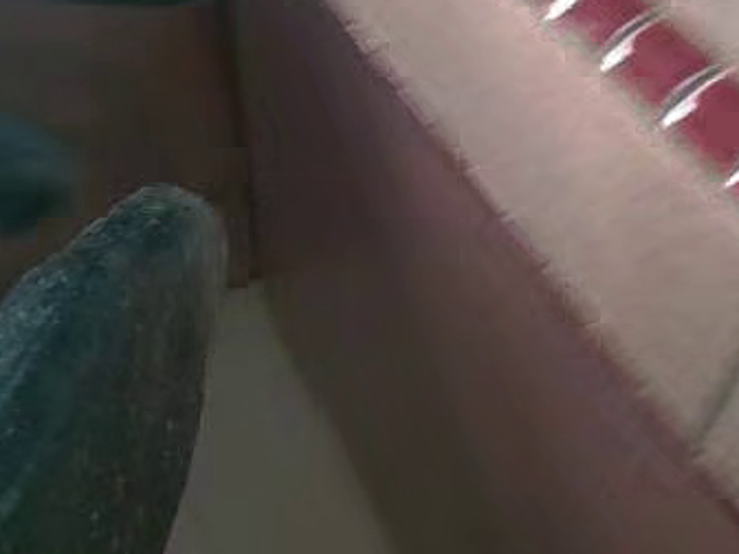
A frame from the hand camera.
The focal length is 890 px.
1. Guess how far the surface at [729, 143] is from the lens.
around 150 millimetres
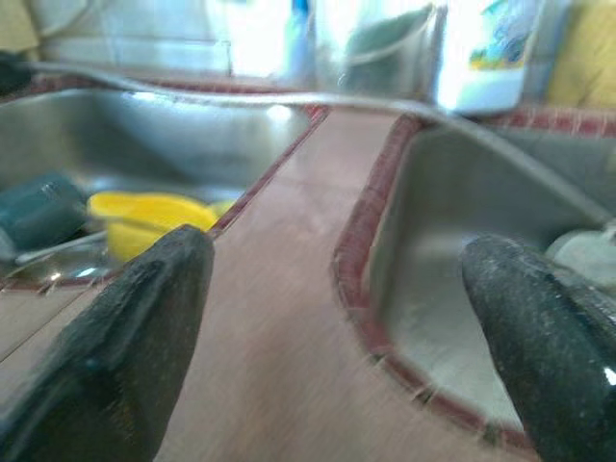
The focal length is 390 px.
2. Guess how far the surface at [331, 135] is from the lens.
around 328 millimetres
